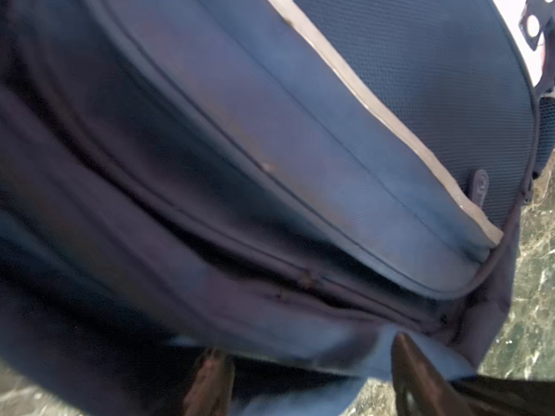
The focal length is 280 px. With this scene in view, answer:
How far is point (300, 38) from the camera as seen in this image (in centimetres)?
9.9

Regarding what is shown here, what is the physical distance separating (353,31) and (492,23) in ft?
0.40

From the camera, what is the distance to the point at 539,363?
1.110ft

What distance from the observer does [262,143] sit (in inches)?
4.02

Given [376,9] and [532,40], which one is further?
[532,40]

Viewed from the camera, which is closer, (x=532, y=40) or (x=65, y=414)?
(x=65, y=414)

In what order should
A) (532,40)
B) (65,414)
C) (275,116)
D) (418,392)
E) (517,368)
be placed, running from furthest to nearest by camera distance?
(517,368) > (532,40) > (65,414) > (275,116) > (418,392)

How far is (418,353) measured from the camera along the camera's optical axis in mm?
79

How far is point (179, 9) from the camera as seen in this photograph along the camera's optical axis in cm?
8.7

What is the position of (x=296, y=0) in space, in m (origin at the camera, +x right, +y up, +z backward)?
(0.007, 0.076, -0.106)

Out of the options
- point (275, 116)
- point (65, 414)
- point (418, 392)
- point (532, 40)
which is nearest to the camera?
point (418, 392)

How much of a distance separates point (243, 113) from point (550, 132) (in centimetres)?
26.5

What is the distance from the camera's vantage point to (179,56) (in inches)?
3.46

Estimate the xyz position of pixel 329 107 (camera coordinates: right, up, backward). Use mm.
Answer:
(21, 38, -110)

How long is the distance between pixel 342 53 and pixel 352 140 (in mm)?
36

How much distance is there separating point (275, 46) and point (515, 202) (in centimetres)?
19.4

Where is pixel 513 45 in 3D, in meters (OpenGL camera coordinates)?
(0.163, 0.105, -0.171)

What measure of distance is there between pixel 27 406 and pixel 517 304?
42.1cm

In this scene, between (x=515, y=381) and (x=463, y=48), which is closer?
(x=515, y=381)

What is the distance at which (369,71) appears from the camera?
0.12m

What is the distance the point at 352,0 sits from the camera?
11.7 cm

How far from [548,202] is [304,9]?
42.7 centimetres

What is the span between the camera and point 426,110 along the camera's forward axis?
0.469 ft
